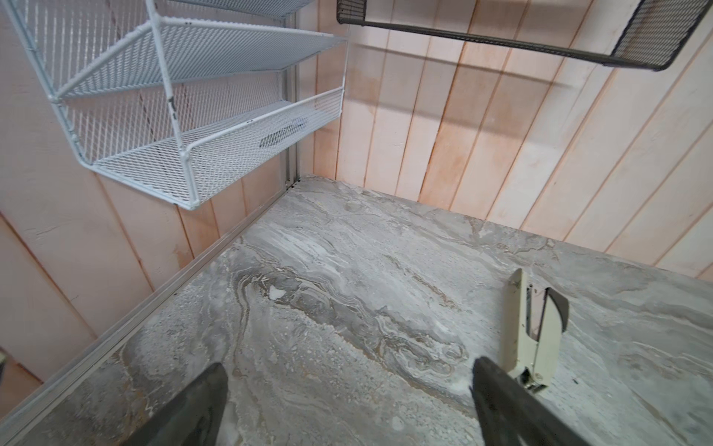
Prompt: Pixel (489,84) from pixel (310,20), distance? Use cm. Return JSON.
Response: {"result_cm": 31.8}

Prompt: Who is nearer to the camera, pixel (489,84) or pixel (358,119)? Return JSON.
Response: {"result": "pixel (489,84)"}

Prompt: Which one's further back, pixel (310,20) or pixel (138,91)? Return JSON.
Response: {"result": "pixel (310,20)"}

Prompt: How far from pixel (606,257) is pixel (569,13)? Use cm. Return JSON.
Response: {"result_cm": 37.1}

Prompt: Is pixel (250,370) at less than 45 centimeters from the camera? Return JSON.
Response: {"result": true}

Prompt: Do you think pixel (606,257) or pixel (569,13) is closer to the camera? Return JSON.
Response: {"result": "pixel (569,13)"}

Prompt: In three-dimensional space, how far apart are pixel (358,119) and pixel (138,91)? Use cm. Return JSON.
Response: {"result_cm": 34.7}

